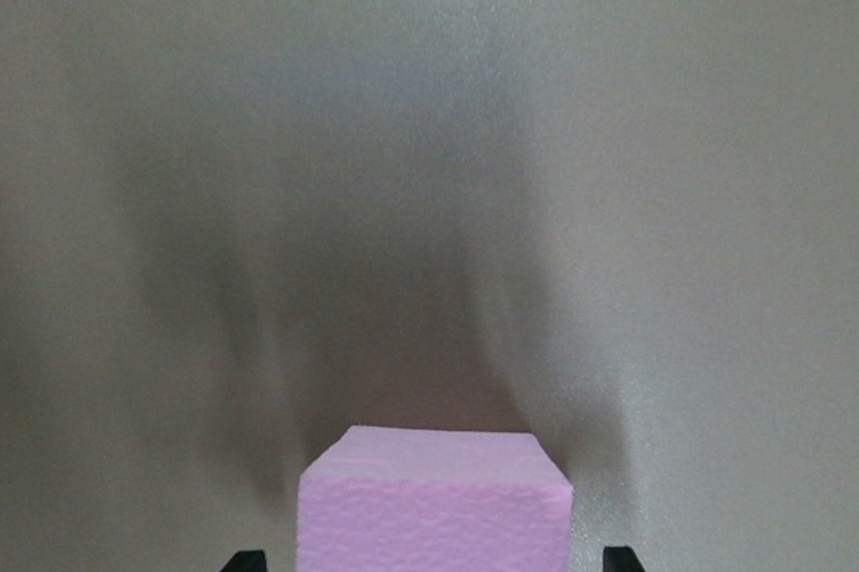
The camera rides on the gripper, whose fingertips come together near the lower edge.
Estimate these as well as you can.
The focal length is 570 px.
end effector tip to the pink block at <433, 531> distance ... 43 mm
